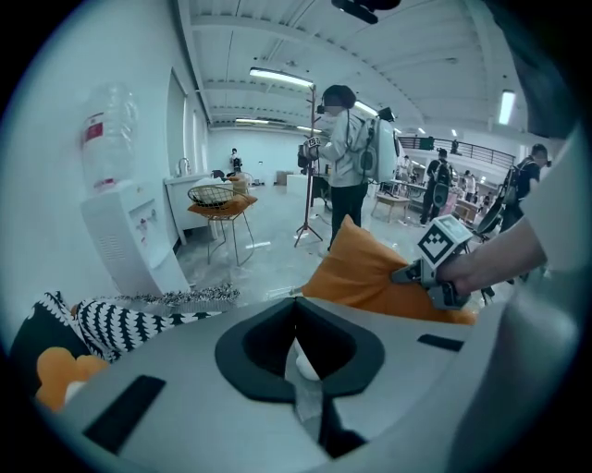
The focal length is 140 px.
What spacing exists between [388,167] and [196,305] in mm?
1183

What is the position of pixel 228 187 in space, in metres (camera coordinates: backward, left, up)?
(-1.028, 0.517, 0.364)

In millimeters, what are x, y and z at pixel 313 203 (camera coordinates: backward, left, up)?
(-3381, -476, 737)

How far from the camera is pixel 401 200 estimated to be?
2.48 m

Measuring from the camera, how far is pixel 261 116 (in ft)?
13.89

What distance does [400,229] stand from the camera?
2.26m

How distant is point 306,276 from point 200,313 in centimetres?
97.7

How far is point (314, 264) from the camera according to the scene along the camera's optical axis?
1335mm

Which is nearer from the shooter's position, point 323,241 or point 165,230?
point 165,230

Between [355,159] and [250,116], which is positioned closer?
[355,159]

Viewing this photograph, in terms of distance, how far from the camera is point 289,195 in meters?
4.21

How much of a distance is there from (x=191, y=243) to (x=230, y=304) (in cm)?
164.7

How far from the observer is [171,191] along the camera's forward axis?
3.916ft

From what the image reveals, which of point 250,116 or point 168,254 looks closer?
point 168,254

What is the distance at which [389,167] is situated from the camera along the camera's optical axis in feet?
2.57

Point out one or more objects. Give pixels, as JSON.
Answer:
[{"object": "held pillow", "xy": [361, 273]}]

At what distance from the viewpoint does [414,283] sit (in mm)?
240

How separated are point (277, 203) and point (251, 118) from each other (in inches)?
151.15
